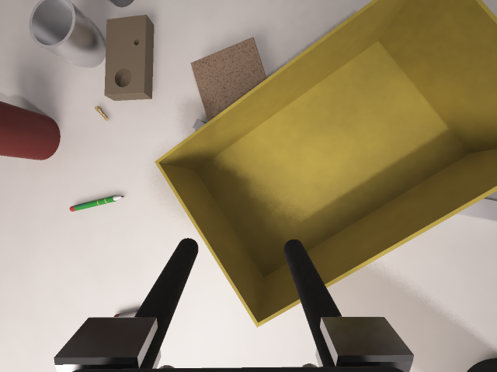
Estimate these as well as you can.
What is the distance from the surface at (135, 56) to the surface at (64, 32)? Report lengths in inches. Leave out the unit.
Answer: 4.9
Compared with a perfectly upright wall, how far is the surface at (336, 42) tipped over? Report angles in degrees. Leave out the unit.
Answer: 0
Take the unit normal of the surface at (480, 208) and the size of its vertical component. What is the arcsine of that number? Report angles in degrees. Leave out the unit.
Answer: 90
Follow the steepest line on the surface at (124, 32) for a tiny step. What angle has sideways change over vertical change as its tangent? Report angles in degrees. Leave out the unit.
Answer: 90
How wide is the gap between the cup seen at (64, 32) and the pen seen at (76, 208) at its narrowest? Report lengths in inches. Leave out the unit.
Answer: 8.0
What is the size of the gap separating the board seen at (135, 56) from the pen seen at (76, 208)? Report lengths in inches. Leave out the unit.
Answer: 5.8
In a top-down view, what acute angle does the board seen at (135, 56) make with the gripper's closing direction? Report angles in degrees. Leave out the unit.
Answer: 90
